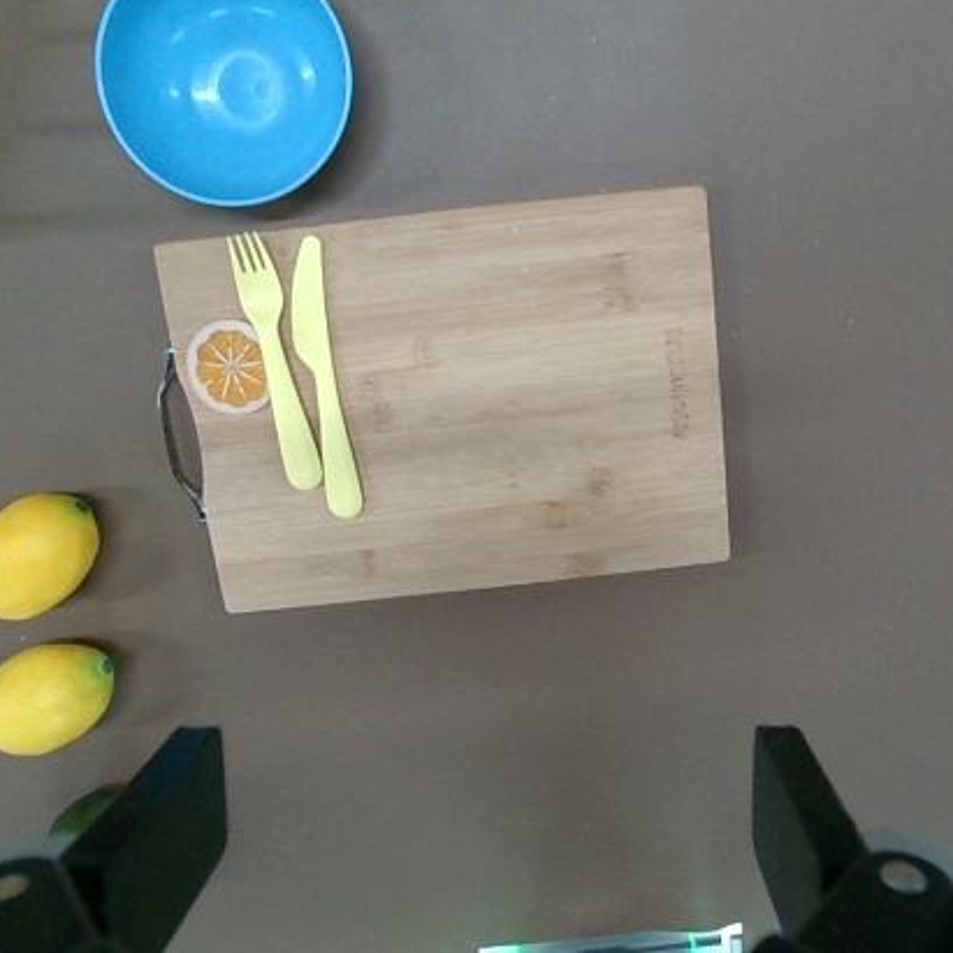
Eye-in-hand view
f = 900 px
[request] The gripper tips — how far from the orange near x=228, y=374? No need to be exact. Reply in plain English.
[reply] About 426 millimeters straight-line.
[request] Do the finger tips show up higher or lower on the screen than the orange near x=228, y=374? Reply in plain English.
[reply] In the photo, the finger tips appear lower than the orange near x=228, y=374.
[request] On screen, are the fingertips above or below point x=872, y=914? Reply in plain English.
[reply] In the photo, the fingertips are above point x=872, y=914.
